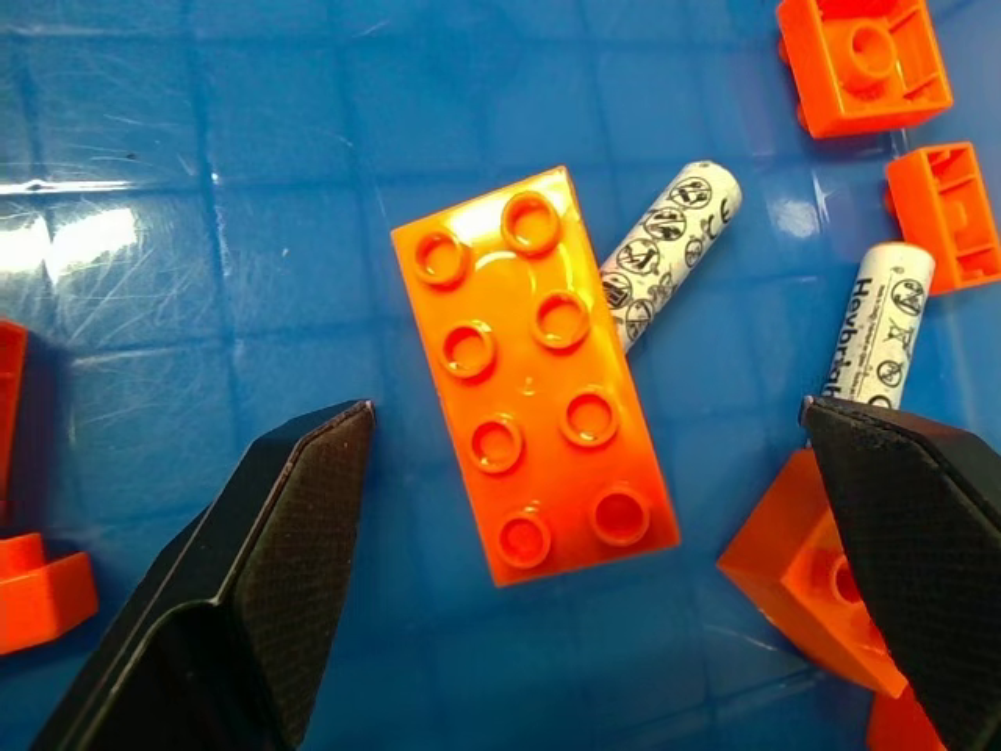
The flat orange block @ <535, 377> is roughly 0.03 m across.
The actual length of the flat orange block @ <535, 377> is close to 0.06 m.
